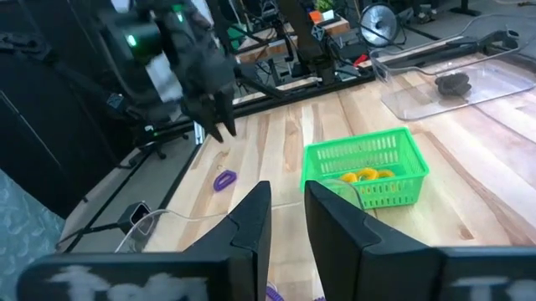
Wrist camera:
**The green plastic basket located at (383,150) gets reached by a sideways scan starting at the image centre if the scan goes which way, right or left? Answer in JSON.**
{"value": "right"}

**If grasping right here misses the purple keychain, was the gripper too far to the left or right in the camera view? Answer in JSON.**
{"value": "right"}

